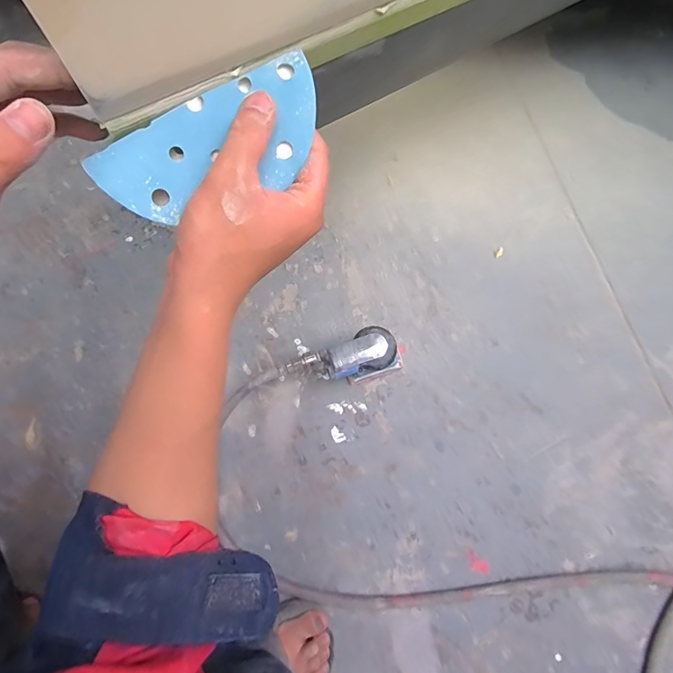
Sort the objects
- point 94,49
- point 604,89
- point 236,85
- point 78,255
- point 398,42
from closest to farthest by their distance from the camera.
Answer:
point 94,49
point 236,85
point 398,42
point 78,255
point 604,89

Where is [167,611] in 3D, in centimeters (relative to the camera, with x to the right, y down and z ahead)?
(-9.9, 16.1, 25.0)

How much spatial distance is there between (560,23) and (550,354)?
0.73 metres

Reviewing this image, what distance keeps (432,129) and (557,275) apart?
0.36m

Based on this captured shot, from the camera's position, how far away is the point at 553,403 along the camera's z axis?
702mm

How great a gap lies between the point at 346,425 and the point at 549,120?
69.7 centimetres

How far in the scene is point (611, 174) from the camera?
2.627ft

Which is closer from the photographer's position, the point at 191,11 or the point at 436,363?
the point at 191,11

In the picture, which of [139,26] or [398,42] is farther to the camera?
[398,42]

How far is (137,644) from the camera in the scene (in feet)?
0.81

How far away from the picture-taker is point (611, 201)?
2.589 ft

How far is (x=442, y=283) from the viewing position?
0.74 meters

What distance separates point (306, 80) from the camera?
25.6cm

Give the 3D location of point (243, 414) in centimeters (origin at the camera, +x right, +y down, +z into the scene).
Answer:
(-15.3, 12.7, 68.8)

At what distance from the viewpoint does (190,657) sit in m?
0.25

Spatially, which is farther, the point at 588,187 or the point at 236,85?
the point at 588,187

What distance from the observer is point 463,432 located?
687 millimetres

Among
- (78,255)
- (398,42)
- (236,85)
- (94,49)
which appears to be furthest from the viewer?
(78,255)

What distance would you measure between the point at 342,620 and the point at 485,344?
1.568 ft

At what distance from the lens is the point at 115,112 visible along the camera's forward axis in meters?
0.23

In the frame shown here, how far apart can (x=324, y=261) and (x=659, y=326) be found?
0.59 metres

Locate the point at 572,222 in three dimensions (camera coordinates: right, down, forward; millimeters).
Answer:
(437, -211, 772)

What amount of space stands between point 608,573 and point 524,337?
1.194 feet
